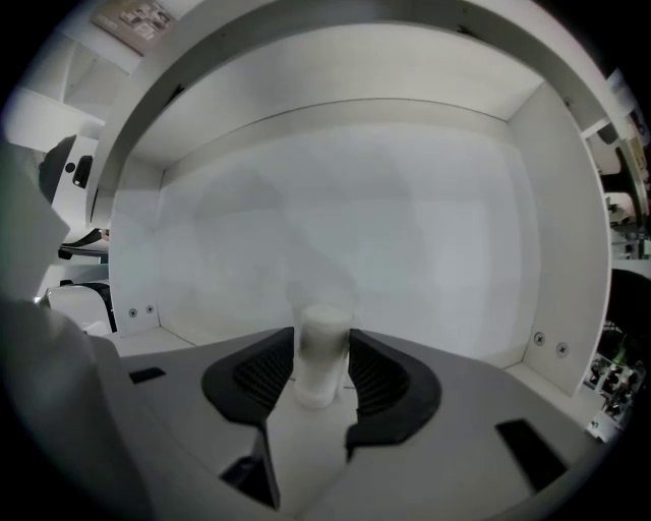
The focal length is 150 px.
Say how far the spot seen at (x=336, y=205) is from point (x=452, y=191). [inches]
Approx. 3.7 inches.
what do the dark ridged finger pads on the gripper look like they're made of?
they look like black rubber or a soft plastic.
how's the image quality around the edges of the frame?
it's a wide fisheye view with dark corners and a hazy blur along the left side.
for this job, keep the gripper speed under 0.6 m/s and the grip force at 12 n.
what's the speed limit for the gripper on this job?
the gripper has to stay under 0.6 m/s.
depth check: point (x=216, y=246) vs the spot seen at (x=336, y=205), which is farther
Point (x=216, y=246).
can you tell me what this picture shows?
a gripper with two black ridged fingers is holding a small white cylinder in front of an empty white box-like compartment.
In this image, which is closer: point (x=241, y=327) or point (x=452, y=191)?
Point (x=452, y=191).
